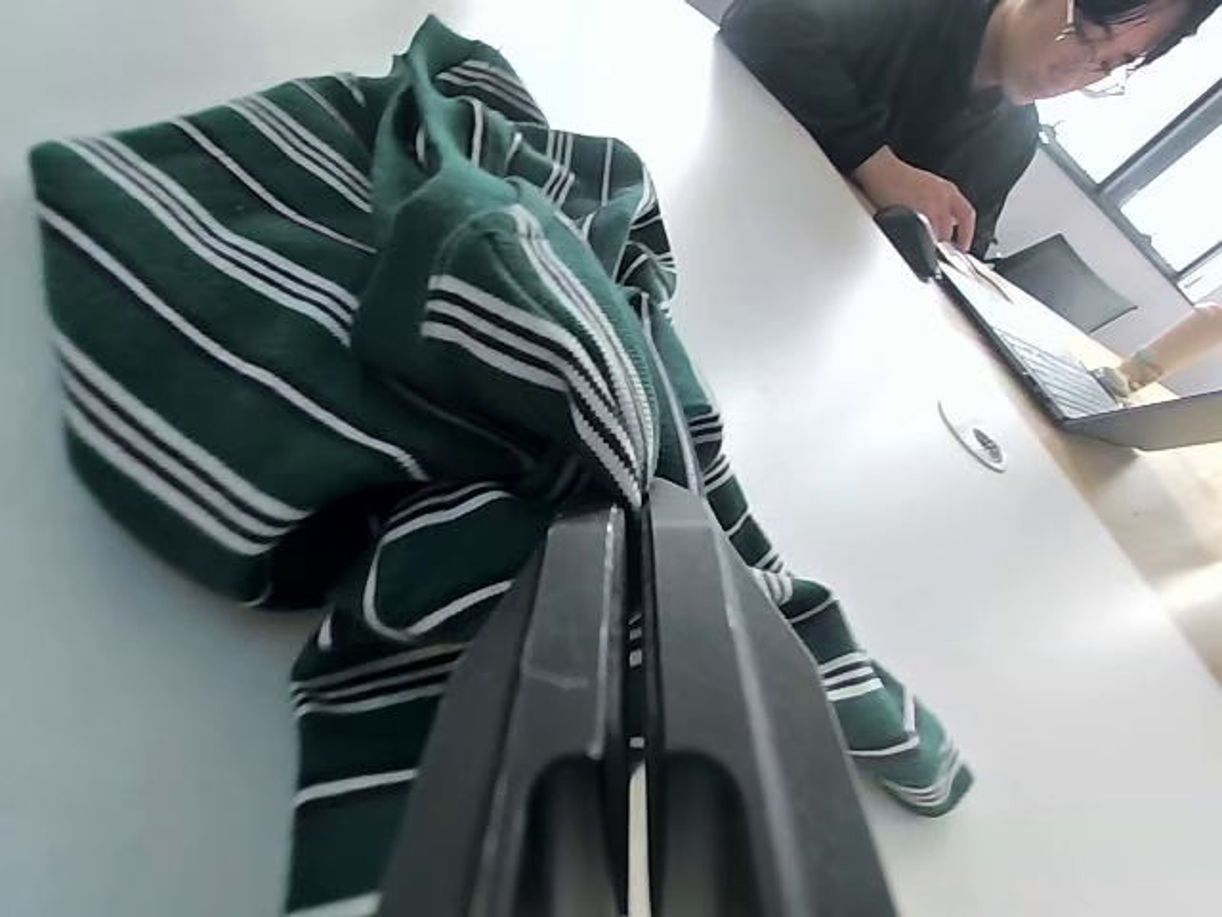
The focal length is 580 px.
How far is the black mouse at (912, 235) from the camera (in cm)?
72.9
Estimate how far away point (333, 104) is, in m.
0.173
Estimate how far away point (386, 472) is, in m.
0.094
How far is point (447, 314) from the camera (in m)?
0.086
